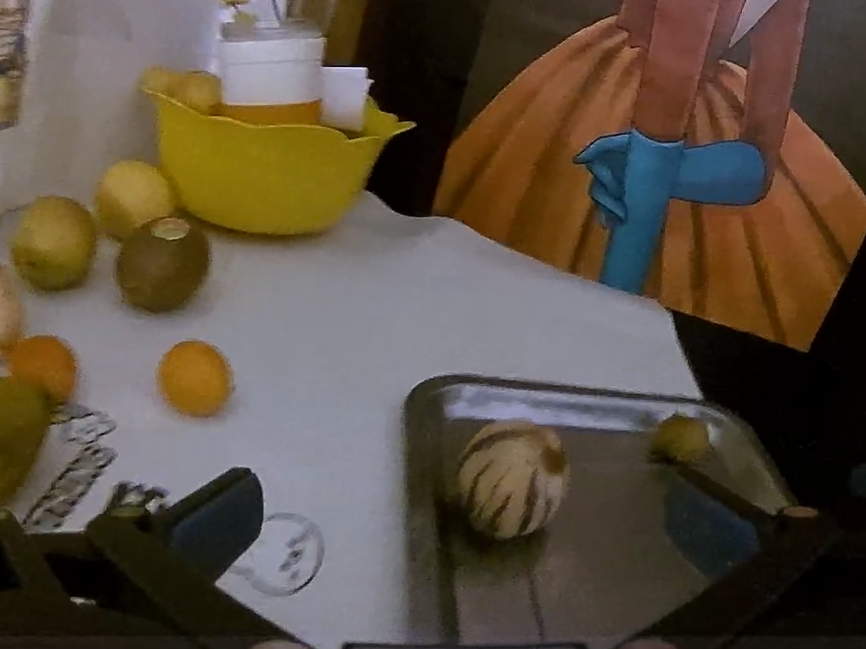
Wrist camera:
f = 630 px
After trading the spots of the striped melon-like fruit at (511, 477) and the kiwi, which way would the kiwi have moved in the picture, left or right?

Right

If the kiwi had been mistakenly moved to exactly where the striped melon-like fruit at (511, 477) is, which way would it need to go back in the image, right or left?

Left

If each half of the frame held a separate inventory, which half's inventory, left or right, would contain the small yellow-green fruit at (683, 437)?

Right

